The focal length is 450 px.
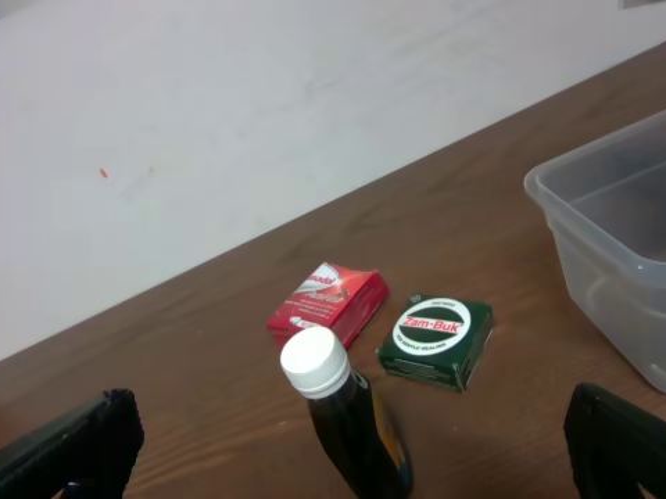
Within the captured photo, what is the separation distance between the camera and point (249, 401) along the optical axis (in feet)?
1.23

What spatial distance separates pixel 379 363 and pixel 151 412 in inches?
8.89

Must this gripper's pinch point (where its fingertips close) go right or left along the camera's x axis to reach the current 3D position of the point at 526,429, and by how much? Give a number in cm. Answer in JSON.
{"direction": "right", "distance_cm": 11.2}

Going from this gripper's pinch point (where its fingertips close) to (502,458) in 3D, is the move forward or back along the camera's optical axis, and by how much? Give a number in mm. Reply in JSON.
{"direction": "forward", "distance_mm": 155}

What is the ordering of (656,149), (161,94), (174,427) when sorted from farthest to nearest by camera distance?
1. (161,94)
2. (174,427)
3. (656,149)

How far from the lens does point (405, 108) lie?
60.2cm

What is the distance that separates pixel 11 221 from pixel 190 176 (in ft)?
0.80

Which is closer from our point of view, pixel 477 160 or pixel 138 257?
pixel 477 160

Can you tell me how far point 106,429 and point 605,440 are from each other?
0.09m

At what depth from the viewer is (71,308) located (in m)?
0.67

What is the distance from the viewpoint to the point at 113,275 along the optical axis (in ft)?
2.14

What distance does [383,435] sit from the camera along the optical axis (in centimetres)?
23.6

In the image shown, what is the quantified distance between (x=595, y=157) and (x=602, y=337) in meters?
0.12

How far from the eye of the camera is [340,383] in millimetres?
214

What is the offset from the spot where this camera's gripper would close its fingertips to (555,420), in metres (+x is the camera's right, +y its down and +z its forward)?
(0.127, 0.065, 0.160)

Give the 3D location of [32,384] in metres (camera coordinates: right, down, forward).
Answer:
(-0.382, 0.172, 0.573)

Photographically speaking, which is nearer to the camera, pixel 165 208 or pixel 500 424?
pixel 500 424

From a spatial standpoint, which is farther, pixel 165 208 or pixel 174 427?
pixel 165 208

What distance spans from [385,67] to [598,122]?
0.861 ft

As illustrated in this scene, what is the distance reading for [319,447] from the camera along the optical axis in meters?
0.31

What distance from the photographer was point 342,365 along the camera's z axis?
0.22 meters

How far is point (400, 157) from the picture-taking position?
2.069 feet

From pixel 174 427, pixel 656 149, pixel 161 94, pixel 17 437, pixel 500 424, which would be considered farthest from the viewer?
pixel 161 94

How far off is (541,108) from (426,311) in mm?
413

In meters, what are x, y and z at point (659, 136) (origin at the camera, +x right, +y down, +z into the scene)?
(0.211, -0.073, 0.284)

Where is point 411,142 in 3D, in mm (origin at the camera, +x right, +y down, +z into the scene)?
(108, -149, 623)

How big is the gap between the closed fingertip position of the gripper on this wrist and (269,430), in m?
0.27
